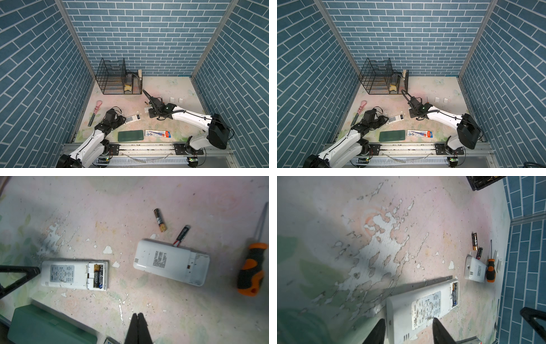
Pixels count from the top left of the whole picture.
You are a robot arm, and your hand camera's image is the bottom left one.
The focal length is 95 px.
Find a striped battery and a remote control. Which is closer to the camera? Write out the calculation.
Striped battery: at (183, 234), depth ~ 17.4 cm
Remote control: at (68, 273), depth ~ 20.2 cm
Depths: 17.4 < 20.2
Closer: striped battery
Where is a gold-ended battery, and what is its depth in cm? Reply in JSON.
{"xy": [160, 220], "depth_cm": 18.1}
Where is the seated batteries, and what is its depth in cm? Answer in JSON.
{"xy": [98, 276], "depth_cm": 19.4}
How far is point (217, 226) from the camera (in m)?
0.17
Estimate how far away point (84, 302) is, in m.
0.21
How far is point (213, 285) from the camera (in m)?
0.17
